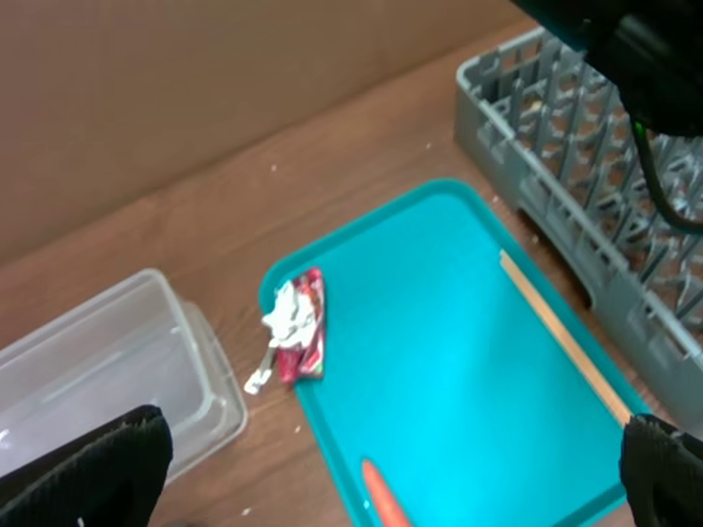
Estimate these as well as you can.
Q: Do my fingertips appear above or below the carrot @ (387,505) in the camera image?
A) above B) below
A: A
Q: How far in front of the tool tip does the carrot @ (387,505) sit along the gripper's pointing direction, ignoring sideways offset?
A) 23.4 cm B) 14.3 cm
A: A
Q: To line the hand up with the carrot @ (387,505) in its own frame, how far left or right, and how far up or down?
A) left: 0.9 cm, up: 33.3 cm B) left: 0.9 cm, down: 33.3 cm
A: B
